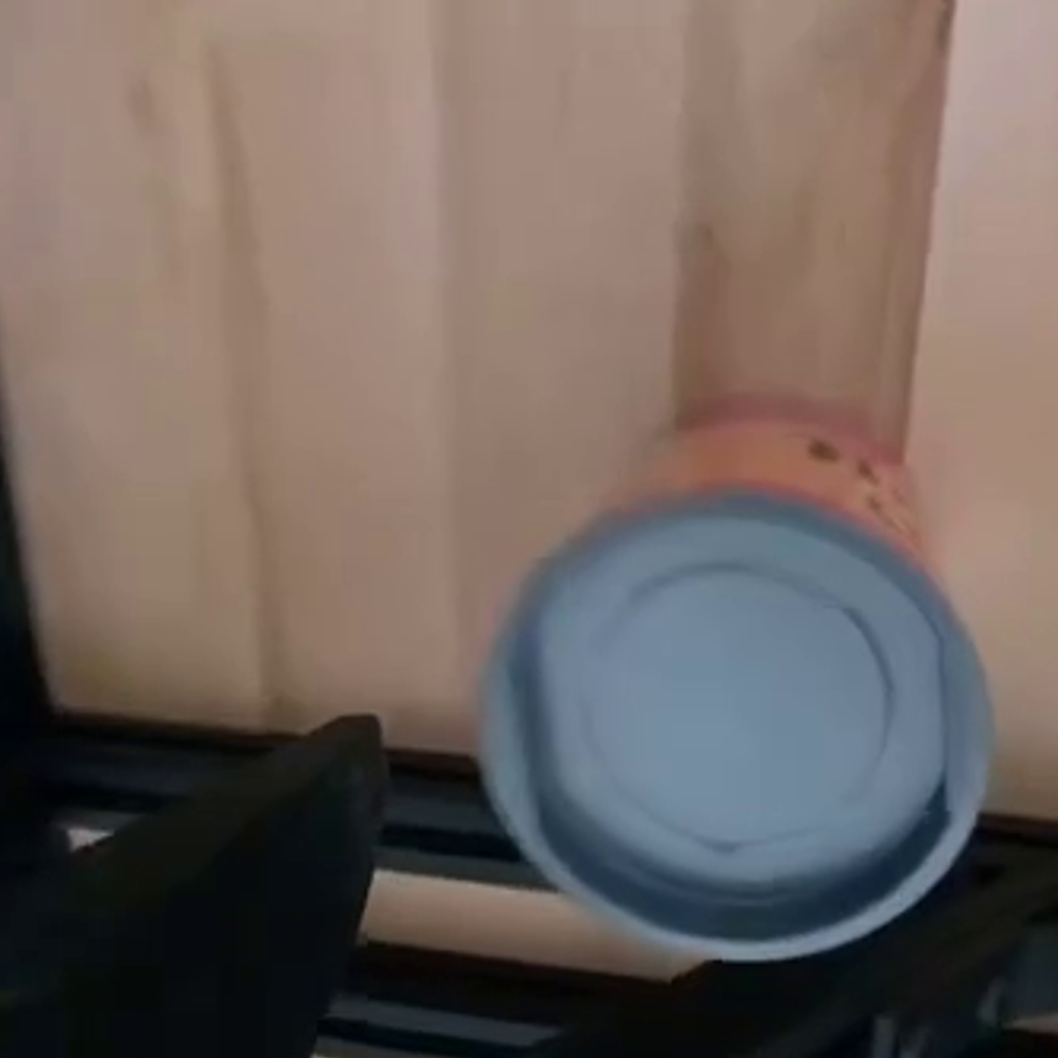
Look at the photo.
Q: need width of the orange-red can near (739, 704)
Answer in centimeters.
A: It's about 6.1 cm across.
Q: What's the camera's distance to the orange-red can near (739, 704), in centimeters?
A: 12.4 cm from the camera.
